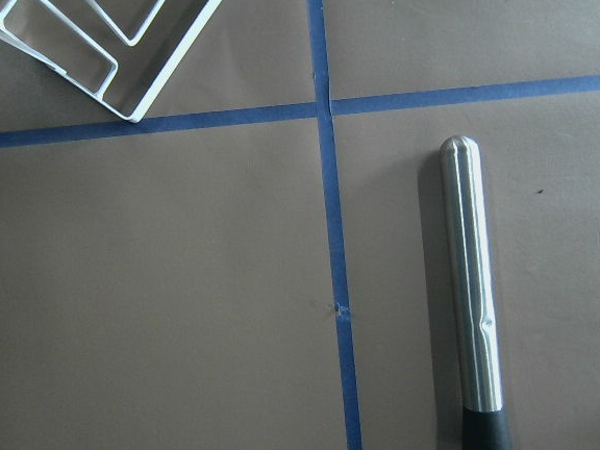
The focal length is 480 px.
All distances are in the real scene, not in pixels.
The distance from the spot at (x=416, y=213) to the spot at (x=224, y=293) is 13.7 cm.
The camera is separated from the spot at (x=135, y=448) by 32.5 cm.
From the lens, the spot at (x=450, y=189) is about 30.6 cm away.
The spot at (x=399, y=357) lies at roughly 32.4 cm from the camera.
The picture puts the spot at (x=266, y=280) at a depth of 32.1 cm.
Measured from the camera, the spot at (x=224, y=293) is 32.2 cm away.
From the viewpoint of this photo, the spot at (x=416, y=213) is 32.0 cm away.
